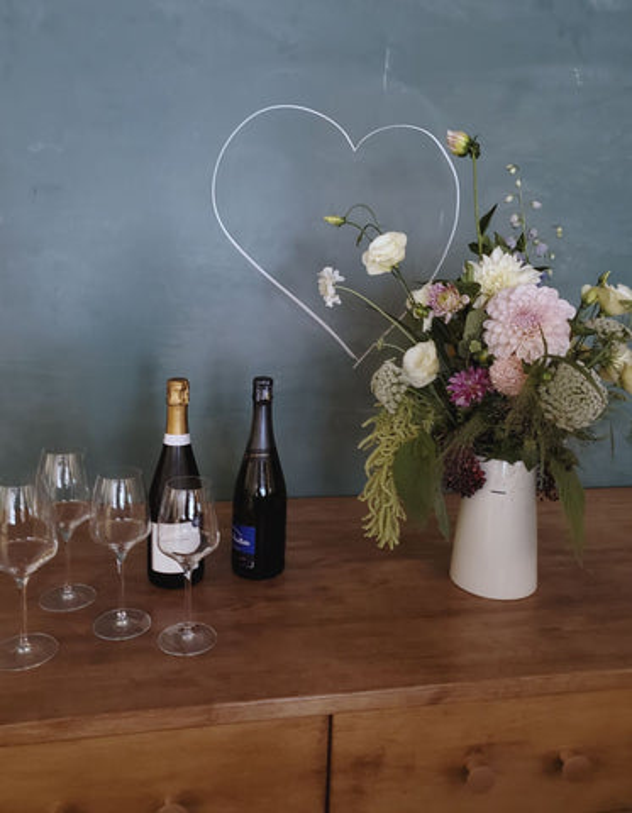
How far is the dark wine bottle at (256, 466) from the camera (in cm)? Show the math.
Edges: (264, 375), (257, 580)
Physical span ≈ 31.5 cm
Span in the image = sqrt((264 - 257)^2 + (580 - 375)^2) = 205 px
Focal length ≈ 710 px
Distance from the camera = focal length * physical span / span in the image = 710 * 31.5 / 205 = 109.1 cm
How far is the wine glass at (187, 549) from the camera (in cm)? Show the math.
Edges: (188, 476), (188, 656)
Physical span ≈ 22.2 cm
Span in the image = 656 - 476 = 180 px
Distance from the camera = focal length * physical span / span in the image = 710 * 22.2 / 180 = 87.6 cm
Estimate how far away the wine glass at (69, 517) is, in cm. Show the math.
Edges: (66, 451), (69, 612)
Physical span ≈ 22.7 cm
Span in the image = sqrt((69 - 66)^2 + (612 - 451)^2) = 161 px
Distance from the camera = focal length * physical span / span in the image = 710 * 22.7 / 161 = 100.1 cm
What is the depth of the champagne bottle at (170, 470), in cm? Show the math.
Edges: (188, 381), (158, 587)
Physical span ≈ 31.0 cm
Span in the image = sqrt((188 - 158)^2 + (587 - 381)^2) = 208 px
Distance from the camera = focal length * physical span / span in the image = 710 * 31.0 / 208 = 105.8 cm
